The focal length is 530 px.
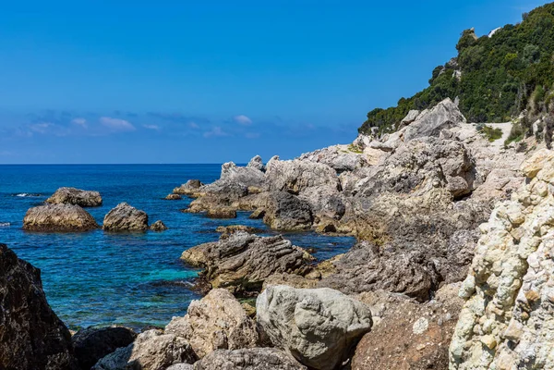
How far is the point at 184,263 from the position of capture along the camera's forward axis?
111 ft

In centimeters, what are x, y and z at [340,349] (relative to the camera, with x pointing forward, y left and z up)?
(1213, -144, -374)

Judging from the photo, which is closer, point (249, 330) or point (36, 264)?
point (249, 330)

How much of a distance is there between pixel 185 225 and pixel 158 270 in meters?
20.2

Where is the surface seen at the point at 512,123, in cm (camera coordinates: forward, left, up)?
(7531, -3343, 870)

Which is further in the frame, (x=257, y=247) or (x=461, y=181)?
(x=461, y=181)

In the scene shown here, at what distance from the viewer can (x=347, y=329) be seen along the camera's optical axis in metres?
12.0

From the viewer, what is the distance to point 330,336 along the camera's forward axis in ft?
39.1

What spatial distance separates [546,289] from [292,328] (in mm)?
6025

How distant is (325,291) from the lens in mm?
12719

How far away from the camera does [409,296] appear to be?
60.1ft

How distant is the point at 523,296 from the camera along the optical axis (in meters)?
7.91

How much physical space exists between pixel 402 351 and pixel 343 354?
5.31 feet

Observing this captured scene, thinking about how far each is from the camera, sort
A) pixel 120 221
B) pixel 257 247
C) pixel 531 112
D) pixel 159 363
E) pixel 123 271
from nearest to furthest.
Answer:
pixel 159 363 < pixel 257 247 < pixel 123 271 < pixel 120 221 < pixel 531 112

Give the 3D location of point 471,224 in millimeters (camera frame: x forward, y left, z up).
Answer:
(28500, -10421, -2104)

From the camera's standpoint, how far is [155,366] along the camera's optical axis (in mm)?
12969

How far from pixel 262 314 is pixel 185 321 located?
368cm

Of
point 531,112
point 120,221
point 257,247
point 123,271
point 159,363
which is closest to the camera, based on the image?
point 159,363

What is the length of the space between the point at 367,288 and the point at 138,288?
14.3 metres

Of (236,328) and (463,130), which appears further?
(463,130)

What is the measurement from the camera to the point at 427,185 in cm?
3588

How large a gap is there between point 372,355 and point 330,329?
41.7 inches

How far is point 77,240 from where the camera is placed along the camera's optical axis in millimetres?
44312
